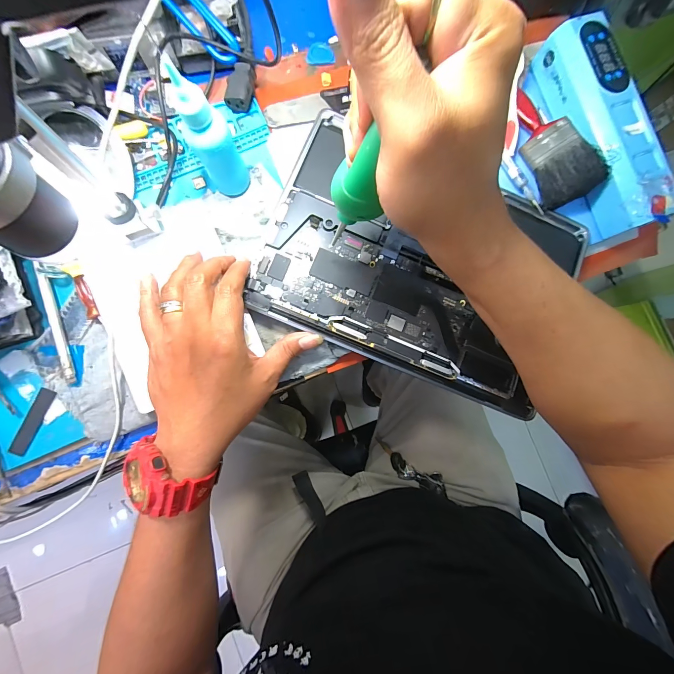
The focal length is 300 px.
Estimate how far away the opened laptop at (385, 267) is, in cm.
29.3
